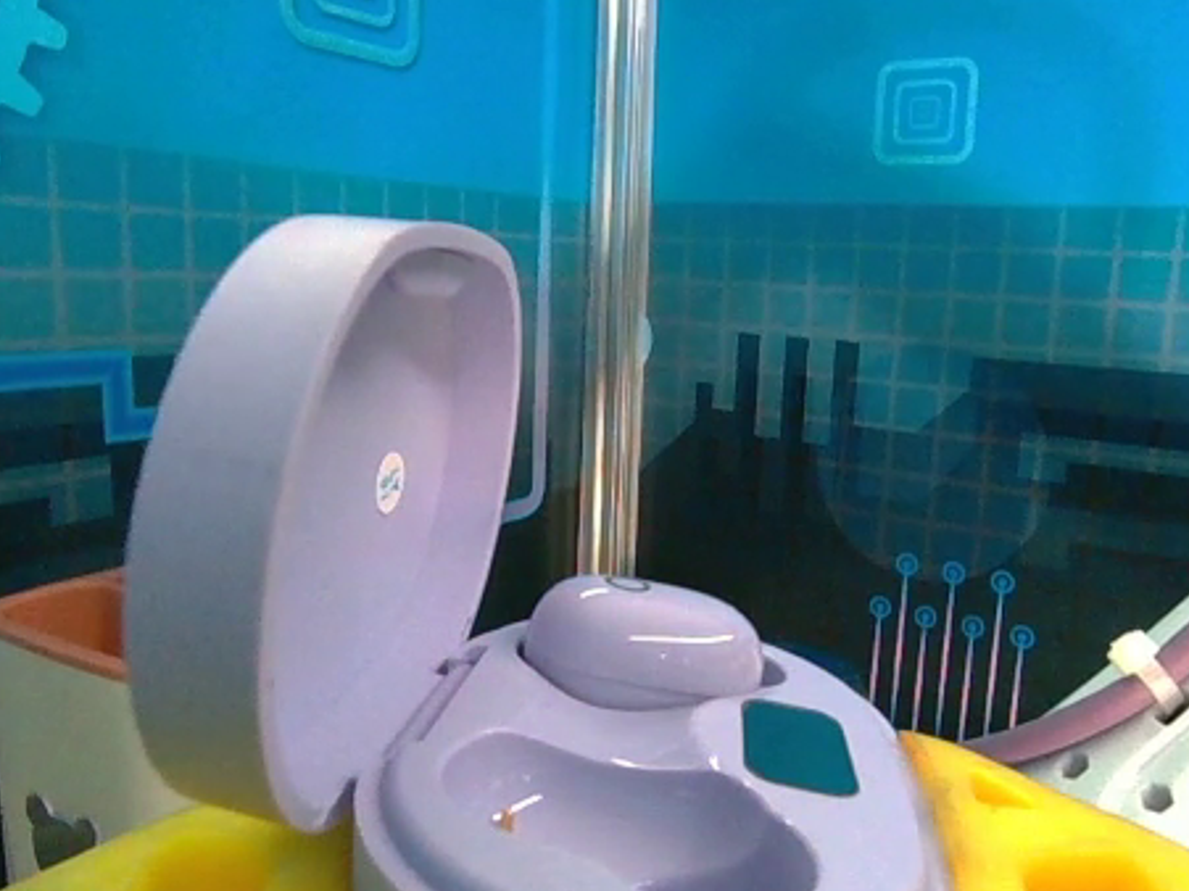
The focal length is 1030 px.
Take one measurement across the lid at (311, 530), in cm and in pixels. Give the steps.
Physical span ≈ 3.6 cm
Edge pixels: (239, 807), (392, 223)
Span in the image = √((392 - 239)² + (807 - 223)²) = 604 px
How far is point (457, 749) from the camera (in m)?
0.070
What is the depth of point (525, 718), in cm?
7.6
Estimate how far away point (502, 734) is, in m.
0.073
